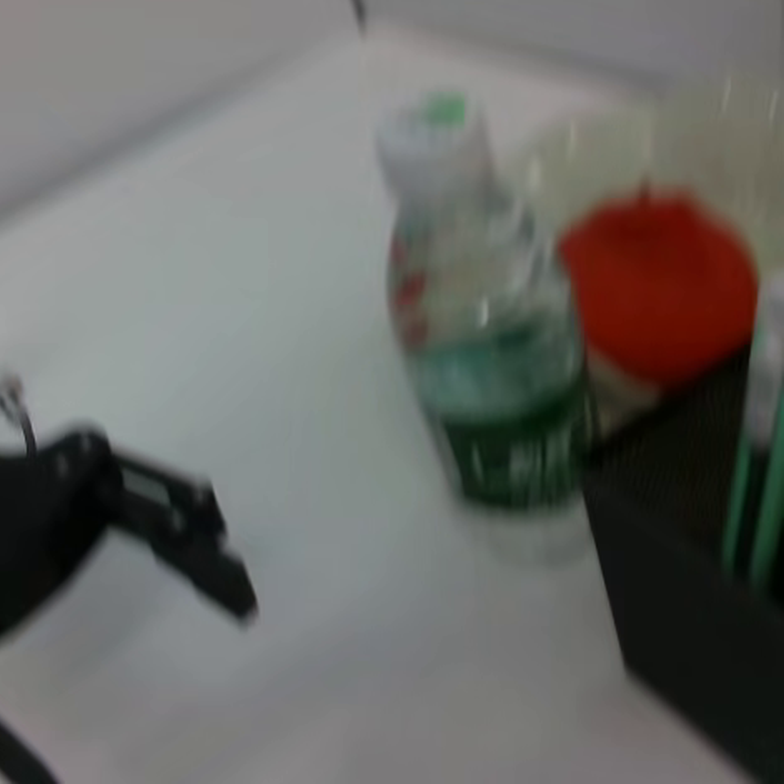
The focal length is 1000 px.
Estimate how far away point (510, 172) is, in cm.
48.6
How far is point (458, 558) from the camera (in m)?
0.37
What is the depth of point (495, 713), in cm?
32.2
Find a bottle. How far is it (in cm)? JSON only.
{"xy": [486, 325], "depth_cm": 31.4}
